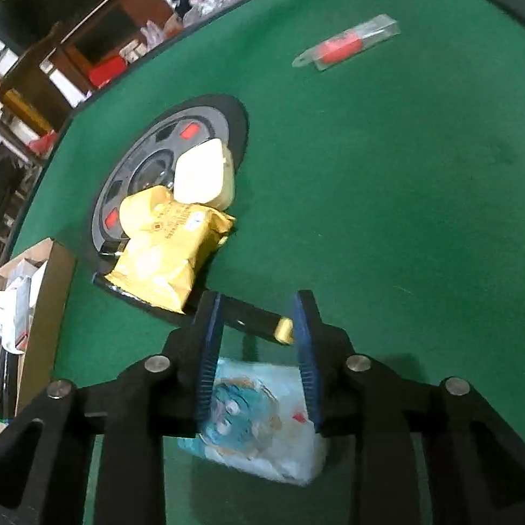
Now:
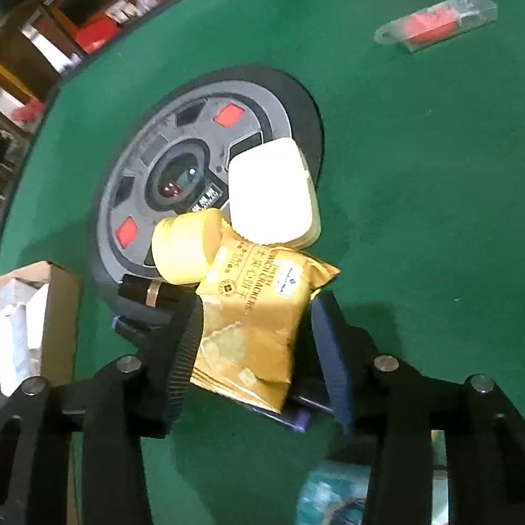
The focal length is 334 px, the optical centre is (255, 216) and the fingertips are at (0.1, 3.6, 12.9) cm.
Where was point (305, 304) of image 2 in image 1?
[205, 236]
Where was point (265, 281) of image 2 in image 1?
[181, 222]
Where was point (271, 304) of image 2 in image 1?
[181, 235]
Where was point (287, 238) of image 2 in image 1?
[205, 201]
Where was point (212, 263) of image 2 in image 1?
[152, 214]
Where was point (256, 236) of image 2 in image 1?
[187, 202]
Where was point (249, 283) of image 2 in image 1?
[171, 223]
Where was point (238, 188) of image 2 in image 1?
[181, 174]
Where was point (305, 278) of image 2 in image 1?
[206, 220]
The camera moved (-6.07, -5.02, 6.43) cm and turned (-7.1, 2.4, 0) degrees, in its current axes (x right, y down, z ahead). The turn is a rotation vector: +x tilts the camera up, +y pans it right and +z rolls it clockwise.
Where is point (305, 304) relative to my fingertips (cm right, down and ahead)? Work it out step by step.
Match in image 1: (205, 236)
Lens distortion: small
Without the rotation = (205, 236) rotated by (7.1, -2.4, 0) degrees = (191, 195)
Disparity in x = 191 - 305 = -114 px
Pixels from centre = 191 - 255 = -64 px
Depth = (focal length × move right - pixels from centre × move ahead) / disparity = (334 × (-6.07) - (-64) × 6.43) / (-114) = (-2027.38 - (-411.52)) / (-114) = -1615.86 / (-114) = 14.2 cm
Right of the camera ≈ 2.2 cm
Down from the camera ≈ 3.9 cm
From the fingertips = (right, down, depth) - fingertips = (2.2, 3.9, 14.2) - (0.1, 3.6, 12.9) = (2.1, 0.3, 1.3) cm
Would closing now pinch that exact spot? maybe
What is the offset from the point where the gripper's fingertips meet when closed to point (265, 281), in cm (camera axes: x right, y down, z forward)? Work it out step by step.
Match in image 1: (181, 222)
Lens distortion: small
Without the rotation = (181, 222) rotated by (7.1, -2.4, 0) degrees = (166, 180)
Disparity in y = 180 - 281 = -101 px
Pixels from centre = 180 - 216 = -36 px
Depth = (focal length × move down - pixels from centre × move ahead) / disparity = (334 × (-5.02) - (-36) × 6.43) / (-101) = (-1676.68 - (-231.48)) / (-101) = -1445.2 / (-101) = 14.3 cm
Right of the camera = (x - centre x) × depth / focal length = (265 - 255) × 14.3 / 334 = 0.4 cm
Down from the camera = (y - centre y) × depth / focal length = (281 - 216) × 14.3 / 334 = 2.8 cm
From the fingertips = (right, down, depth) - fingertips = (0.4, 2.8, 14.3) - (0.1, 3.6, 12.9) = (0.3, -0.8, 1.4) cm
Would closing now pinch that exact spot? no
